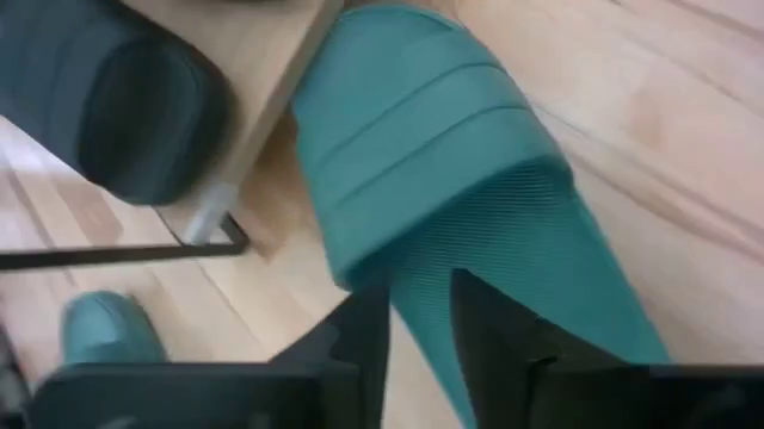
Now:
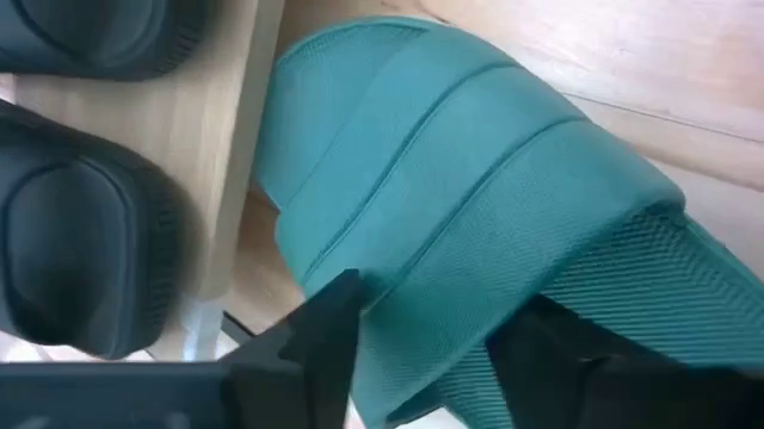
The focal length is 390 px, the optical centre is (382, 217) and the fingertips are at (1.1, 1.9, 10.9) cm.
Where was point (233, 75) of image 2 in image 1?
[309, 14]
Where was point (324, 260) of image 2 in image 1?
[327, 161]
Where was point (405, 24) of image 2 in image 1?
[438, 20]
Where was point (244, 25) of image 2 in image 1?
out of view
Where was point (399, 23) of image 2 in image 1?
[434, 18]
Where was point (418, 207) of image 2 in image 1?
[398, 140]
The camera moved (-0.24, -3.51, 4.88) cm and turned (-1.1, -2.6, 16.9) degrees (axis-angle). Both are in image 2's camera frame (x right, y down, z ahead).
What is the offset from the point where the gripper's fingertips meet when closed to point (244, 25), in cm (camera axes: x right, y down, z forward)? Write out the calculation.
In image 1: out of view, so can't triangulate
Estimated depth ≈ 13.4 cm
Right of the camera = (x − centre x) × depth ÷ focal length = (244 − 382) × 13.4 ÷ 390 = -4.7 cm
Down from the camera = (y − centre y) × depth ÷ focal length = (25 − 217) × 13.4 ÷ 390 = -6.6 cm
Offset = (right, down, depth) − fingertips = (-4.7, -6.6, 13.4) − (1.1, 1.9, 10.9) = (-5.8, -8.5, 2.5) cm
If I closed now, would that point be between the fingertips? no
